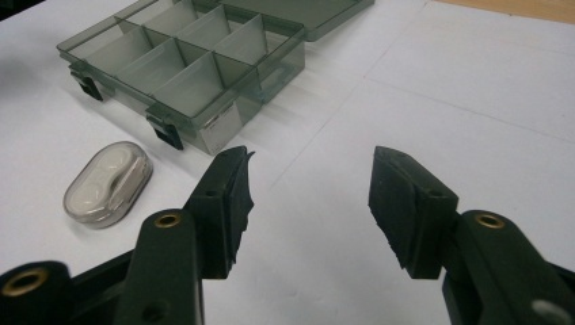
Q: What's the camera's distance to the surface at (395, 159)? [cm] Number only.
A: 9.1
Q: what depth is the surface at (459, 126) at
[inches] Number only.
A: 8.4
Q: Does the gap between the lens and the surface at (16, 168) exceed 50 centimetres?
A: no
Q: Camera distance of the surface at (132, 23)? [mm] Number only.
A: 285
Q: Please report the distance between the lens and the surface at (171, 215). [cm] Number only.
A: 7.2
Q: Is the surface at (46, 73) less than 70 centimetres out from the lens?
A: yes
